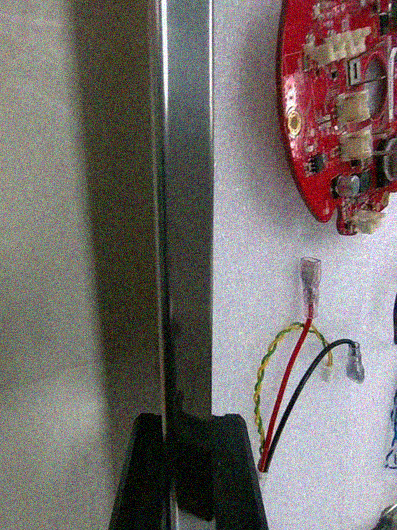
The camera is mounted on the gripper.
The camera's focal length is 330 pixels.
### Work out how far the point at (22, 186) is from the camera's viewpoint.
84 millimeters

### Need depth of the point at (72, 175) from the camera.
90 millimeters

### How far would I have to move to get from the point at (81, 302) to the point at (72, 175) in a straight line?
37 millimeters

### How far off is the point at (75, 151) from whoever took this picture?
89 millimeters

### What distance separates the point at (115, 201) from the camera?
98 millimeters

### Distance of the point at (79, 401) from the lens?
106 millimeters

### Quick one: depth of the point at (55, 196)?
89 millimeters

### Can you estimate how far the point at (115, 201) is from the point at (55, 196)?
17 millimeters

